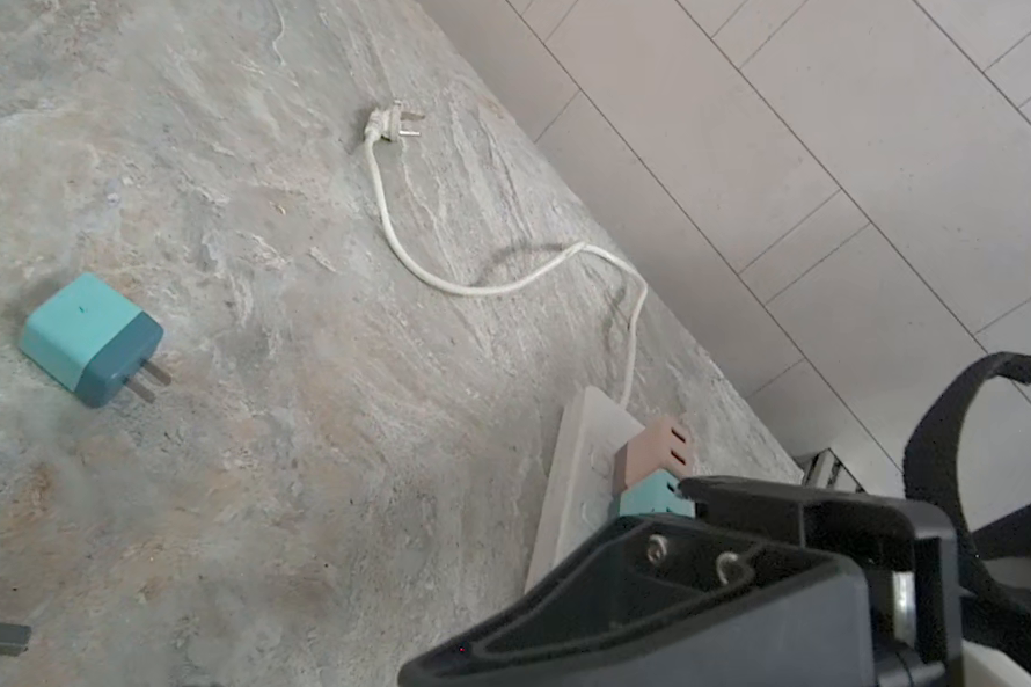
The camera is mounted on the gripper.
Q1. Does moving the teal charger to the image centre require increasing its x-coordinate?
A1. Yes

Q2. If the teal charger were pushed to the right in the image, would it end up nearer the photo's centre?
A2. Yes

